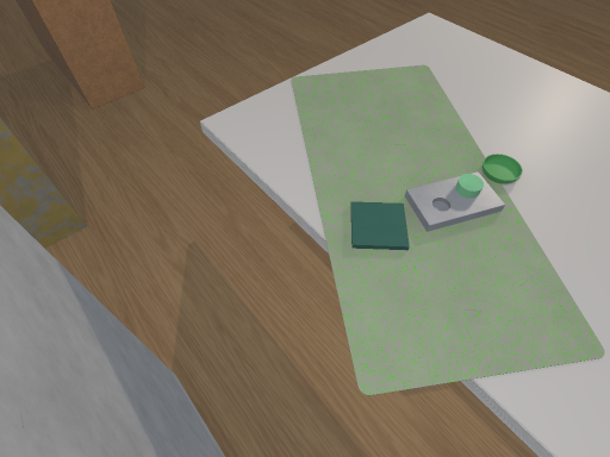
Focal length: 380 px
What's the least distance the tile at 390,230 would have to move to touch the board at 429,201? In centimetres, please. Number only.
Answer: 1.2
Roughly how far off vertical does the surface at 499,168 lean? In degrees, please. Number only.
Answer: 89
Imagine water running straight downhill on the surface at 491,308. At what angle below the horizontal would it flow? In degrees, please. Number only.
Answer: 0
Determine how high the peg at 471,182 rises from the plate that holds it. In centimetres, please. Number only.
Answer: 1.5
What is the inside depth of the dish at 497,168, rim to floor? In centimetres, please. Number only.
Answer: 0.9
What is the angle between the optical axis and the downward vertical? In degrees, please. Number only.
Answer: 36
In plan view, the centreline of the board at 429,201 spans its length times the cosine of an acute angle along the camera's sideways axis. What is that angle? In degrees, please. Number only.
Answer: 17
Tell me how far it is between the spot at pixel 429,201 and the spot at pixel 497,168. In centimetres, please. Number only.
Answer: 14.7
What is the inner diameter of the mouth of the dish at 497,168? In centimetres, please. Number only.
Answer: 5.5
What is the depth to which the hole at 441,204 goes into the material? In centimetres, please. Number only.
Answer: 0.8
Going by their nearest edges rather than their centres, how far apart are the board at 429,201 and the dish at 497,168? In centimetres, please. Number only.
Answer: 1.5
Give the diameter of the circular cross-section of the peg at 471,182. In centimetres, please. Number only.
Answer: 3.4
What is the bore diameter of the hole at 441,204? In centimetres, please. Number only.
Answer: 2.5
